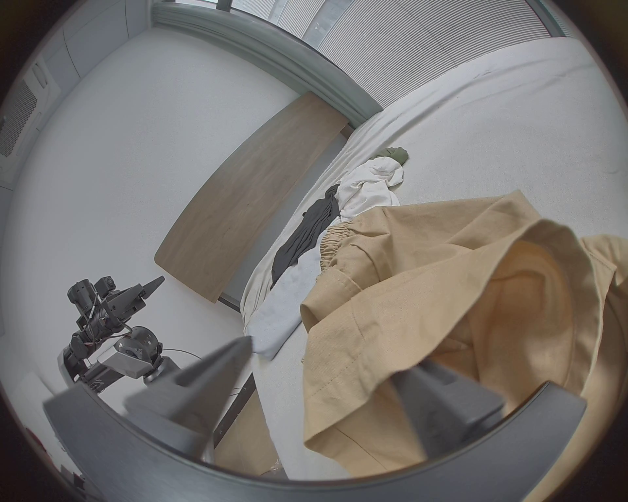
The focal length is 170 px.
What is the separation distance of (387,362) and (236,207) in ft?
2.939

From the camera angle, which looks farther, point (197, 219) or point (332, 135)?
point (332, 135)

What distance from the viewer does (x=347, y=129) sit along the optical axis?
111.3cm

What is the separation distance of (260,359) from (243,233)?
62.6cm

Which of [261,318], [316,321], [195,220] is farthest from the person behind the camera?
[195,220]

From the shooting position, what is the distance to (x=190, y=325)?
766mm

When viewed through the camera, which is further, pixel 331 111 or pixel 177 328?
pixel 331 111

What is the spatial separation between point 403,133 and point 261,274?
0.729 metres

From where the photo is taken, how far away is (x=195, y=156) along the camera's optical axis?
0.743m

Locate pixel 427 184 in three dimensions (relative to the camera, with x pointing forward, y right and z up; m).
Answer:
(0.236, 0.189, 0.111)

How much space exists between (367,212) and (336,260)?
97 mm

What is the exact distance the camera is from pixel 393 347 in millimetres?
61

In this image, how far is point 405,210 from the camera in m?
0.191

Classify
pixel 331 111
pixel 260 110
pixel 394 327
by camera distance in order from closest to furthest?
1. pixel 394 327
2. pixel 260 110
3. pixel 331 111

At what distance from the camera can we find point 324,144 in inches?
39.17

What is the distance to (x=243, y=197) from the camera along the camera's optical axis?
2.669 ft

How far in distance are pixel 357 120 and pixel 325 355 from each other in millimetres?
1423

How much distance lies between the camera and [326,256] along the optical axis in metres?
0.192

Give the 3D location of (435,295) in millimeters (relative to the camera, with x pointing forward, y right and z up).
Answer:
(64, 54, -20)

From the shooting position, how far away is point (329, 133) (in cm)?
101.0

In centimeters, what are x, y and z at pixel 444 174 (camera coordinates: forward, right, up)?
(21.3, 20.9, 12.3)

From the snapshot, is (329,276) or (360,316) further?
(329,276)

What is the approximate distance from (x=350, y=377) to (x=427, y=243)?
15.0cm
